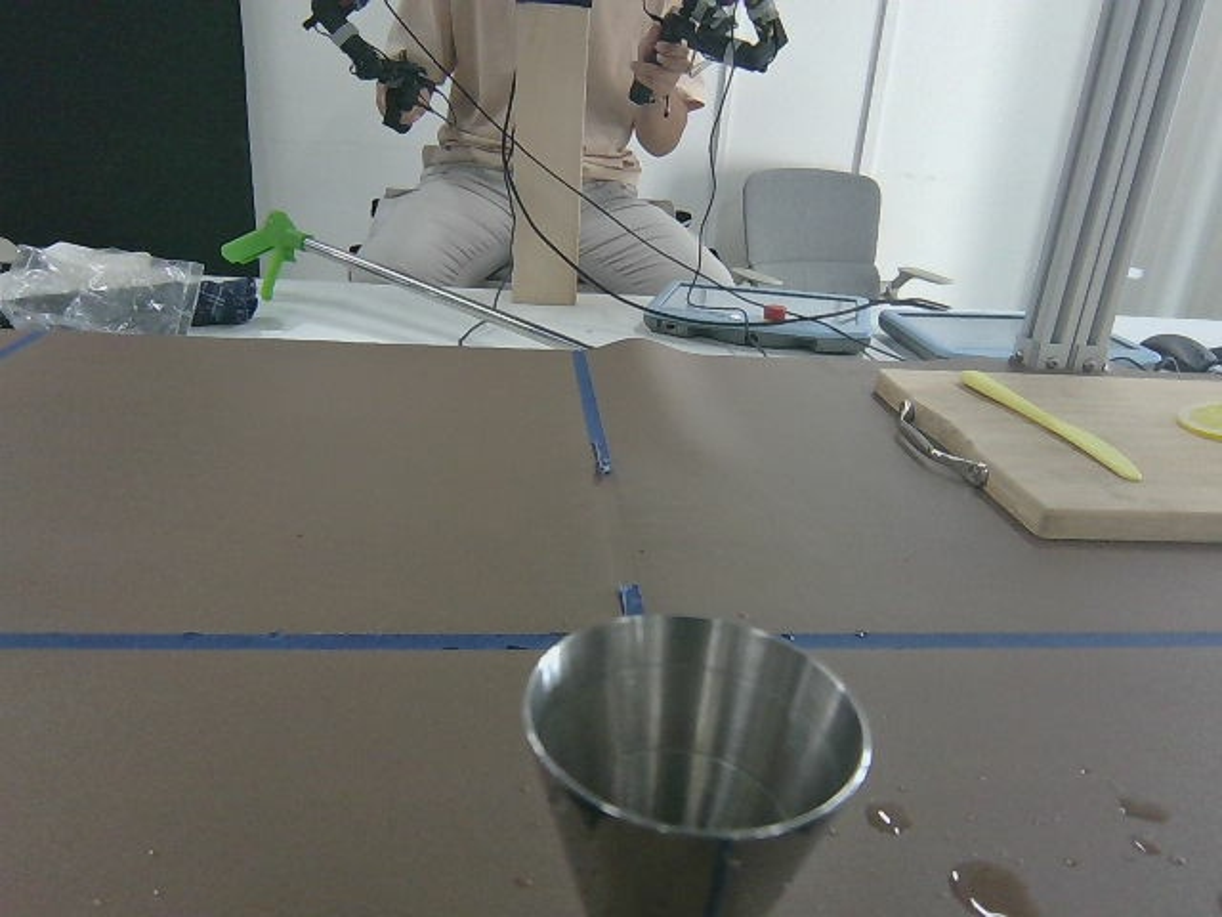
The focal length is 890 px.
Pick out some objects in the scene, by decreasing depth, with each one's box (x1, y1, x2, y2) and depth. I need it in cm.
gray office chair: [733, 168, 951, 300], 249.2 cm
green grabber tool: [221, 210, 588, 350], 119.1 cm
black computer mouse: [1142, 334, 1220, 373], 118.4 cm
light blue plastic case: [645, 283, 873, 353], 113.9 cm
clear plastic bag: [0, 243, 204, 334], 89.4 cm
yellow knife: [960, 371, 1142, 481], 51.5 cm
wooden cutting board: [876, 369, 1222, 543], 46.9 cm
stainless steel cup: [523, 615, 871, 917], 14.7 cm

